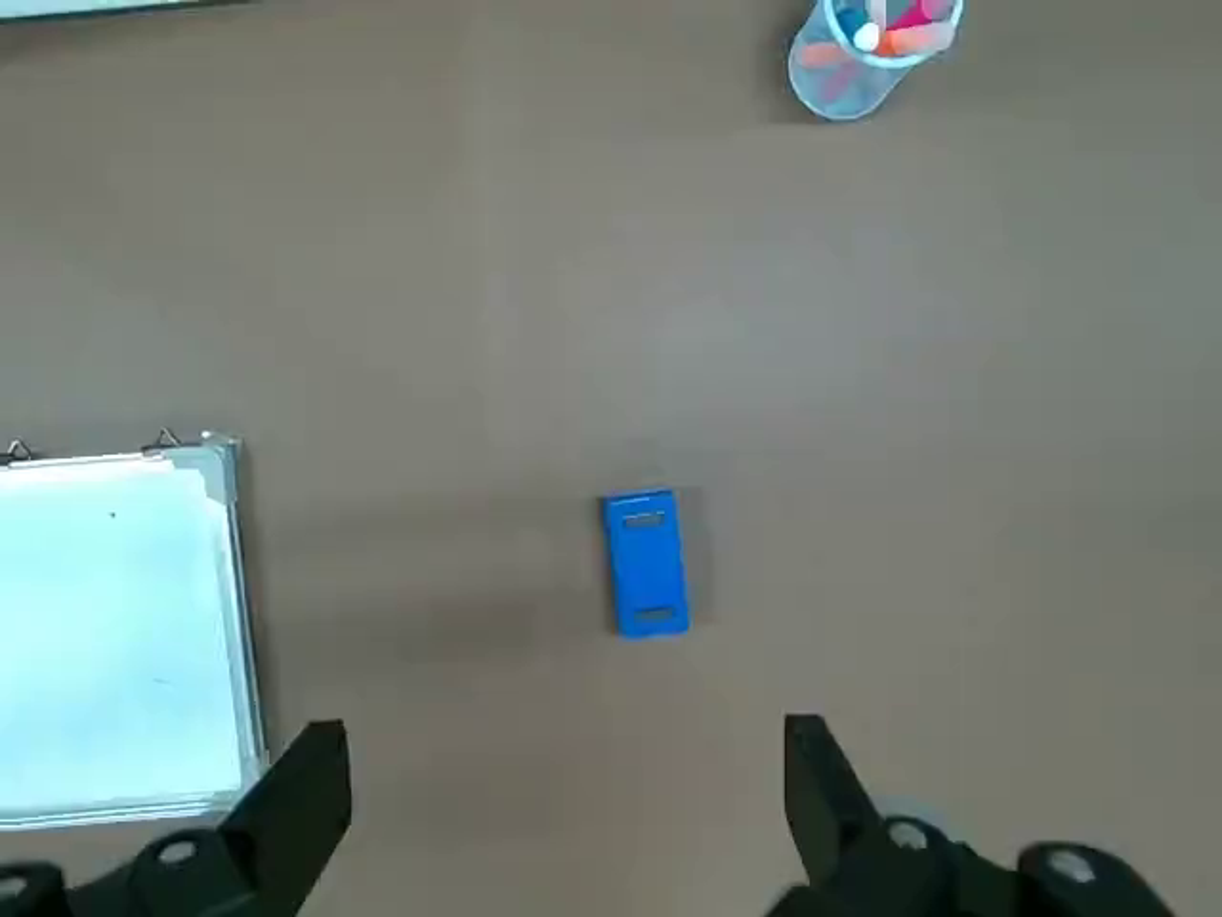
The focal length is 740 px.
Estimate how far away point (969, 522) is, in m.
0.581
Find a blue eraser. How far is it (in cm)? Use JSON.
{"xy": [642, 516], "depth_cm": 54.8}
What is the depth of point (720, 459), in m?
0.578
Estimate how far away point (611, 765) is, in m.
0.596
